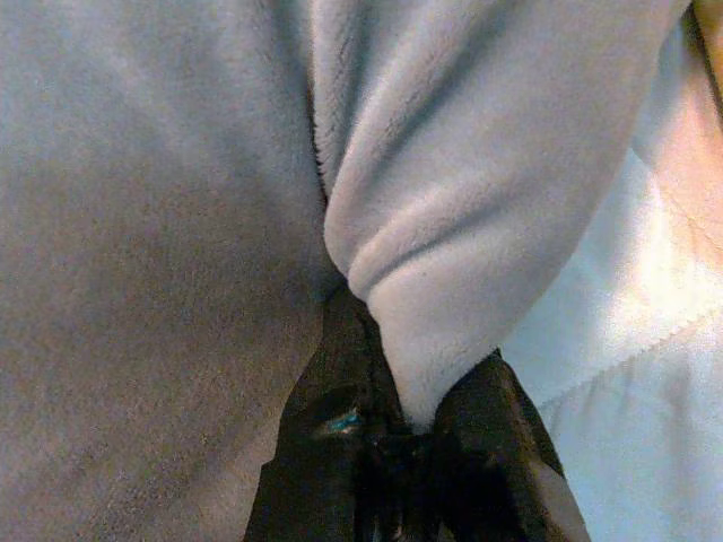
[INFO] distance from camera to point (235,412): 9 centimetres
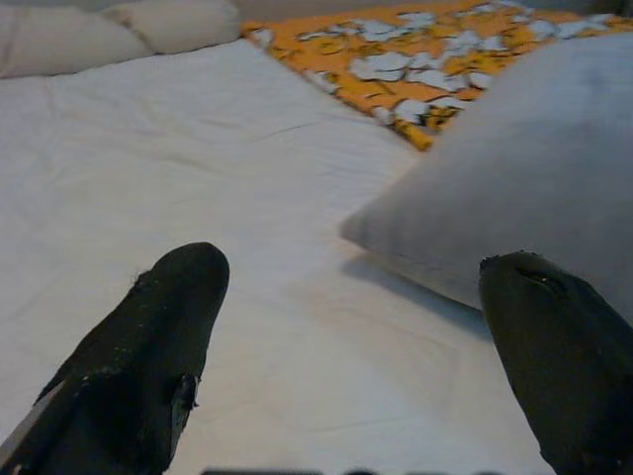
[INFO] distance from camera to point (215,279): 9 centimetres
